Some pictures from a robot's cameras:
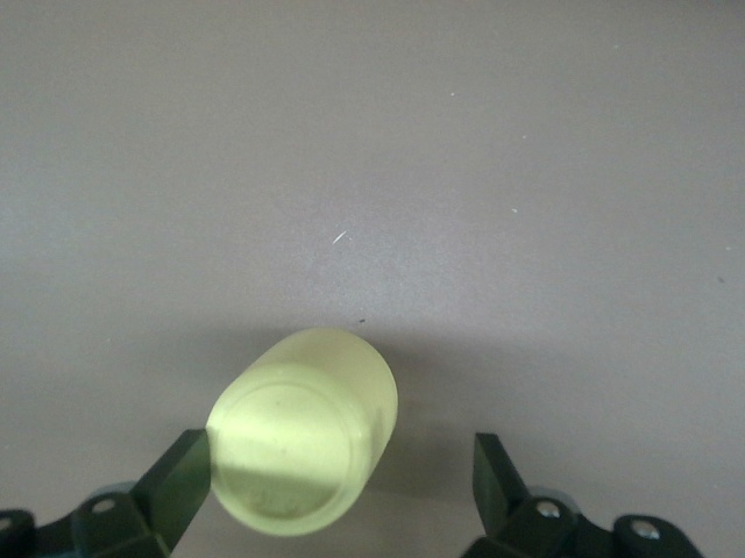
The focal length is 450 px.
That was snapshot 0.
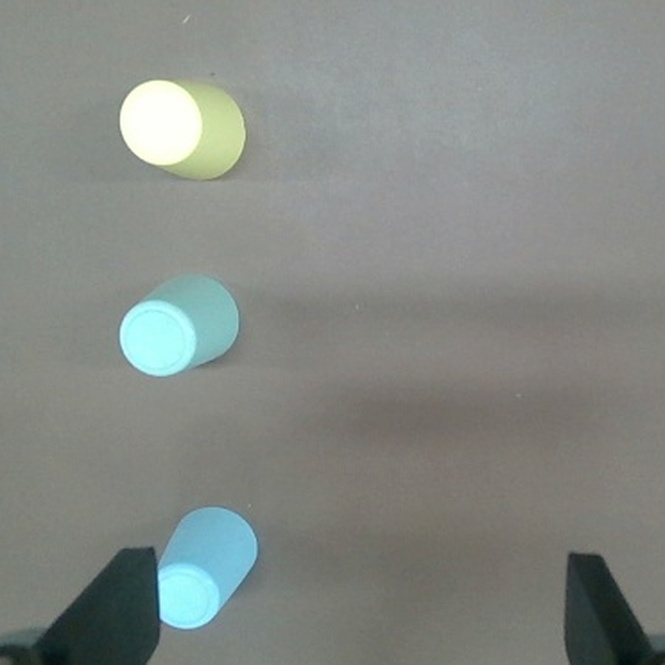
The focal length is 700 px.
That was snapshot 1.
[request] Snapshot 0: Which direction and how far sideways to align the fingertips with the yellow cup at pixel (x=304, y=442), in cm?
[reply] 1.2 centimetres left
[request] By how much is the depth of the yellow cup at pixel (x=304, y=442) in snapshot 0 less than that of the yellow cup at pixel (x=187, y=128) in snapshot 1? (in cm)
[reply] 32.7 centimetres
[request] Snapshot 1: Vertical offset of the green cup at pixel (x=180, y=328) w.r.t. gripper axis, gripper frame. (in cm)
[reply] 1.4 centimetres up
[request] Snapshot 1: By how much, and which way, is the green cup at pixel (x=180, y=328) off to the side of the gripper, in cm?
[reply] 15.0 centimetres left
